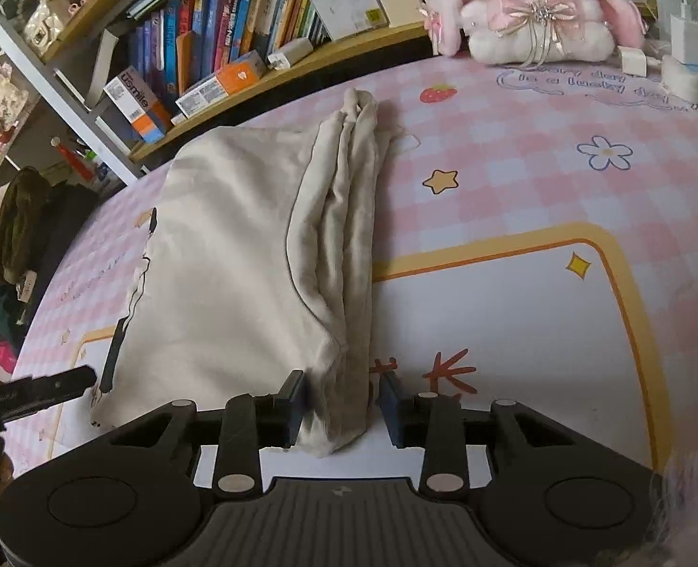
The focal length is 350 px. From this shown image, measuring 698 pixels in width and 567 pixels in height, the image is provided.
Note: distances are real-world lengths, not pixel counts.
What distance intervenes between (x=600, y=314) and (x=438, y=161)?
0.519 ft

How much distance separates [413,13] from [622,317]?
1.386 ft

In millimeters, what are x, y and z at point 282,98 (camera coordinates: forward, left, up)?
(462, 94, 271)

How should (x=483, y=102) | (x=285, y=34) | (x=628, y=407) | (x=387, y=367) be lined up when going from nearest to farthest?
(x=628, y=407), (x=387, y=367), (x=483, y=102), (x=285, y=34)

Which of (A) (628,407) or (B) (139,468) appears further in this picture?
(A) (628,407)

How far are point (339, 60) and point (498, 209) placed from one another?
1.109 feet

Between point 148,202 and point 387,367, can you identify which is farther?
point 148,202

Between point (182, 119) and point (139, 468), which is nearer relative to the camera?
point (139, 468)

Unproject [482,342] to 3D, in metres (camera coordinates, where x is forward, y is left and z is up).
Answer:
(0.159, -0.064, -0.028)

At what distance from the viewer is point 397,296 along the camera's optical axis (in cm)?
19.4

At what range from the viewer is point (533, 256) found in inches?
6.80

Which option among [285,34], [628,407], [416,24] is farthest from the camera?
[285,34]

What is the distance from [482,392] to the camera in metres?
0.146

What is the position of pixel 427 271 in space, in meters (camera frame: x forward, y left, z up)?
(0.196, -0.044, 0.007)

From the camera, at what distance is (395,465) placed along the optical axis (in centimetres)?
14.2

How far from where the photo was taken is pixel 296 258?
16.7 centimetres

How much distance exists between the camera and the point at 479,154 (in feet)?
0.763

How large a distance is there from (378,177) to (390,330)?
12.9 cm

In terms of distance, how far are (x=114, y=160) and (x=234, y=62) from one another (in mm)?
302

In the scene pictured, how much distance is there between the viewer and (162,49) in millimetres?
433

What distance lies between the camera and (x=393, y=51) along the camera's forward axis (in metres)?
0.389

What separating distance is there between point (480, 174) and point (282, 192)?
0.131 meters

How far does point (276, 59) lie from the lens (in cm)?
41.9
